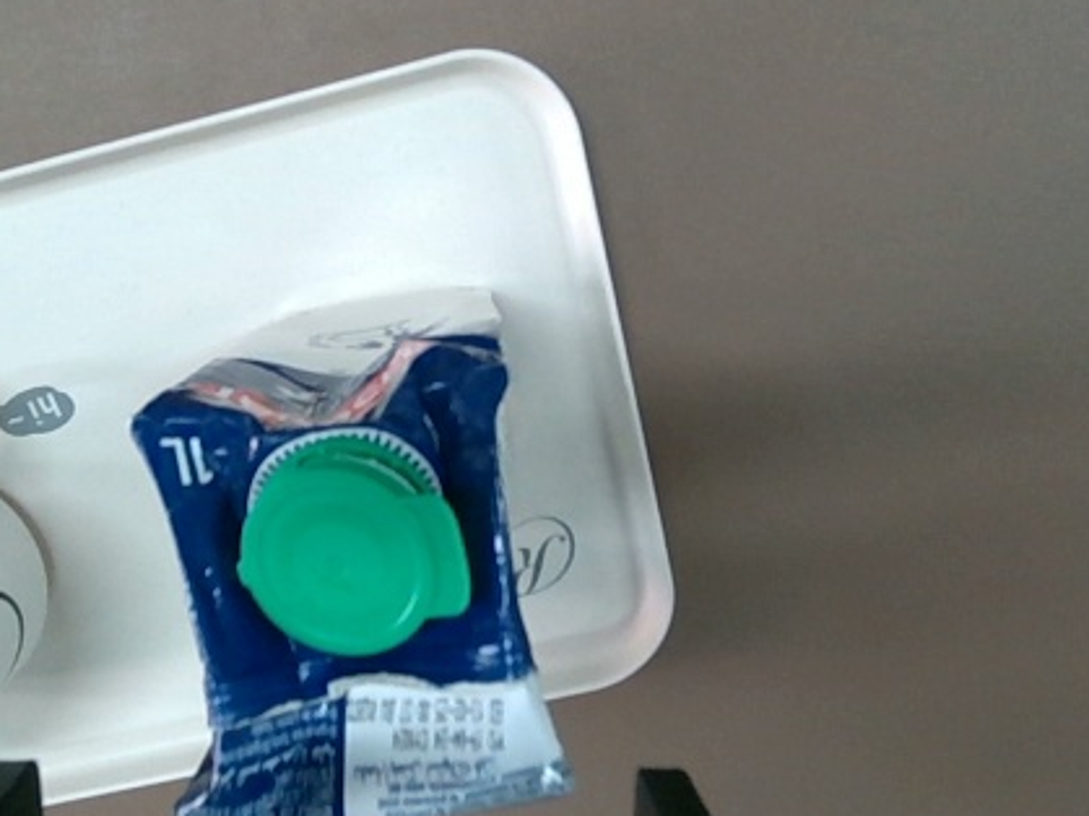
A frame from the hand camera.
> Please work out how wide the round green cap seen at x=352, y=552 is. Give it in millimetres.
33 mm.
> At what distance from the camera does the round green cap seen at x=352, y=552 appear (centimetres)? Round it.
15 cm.
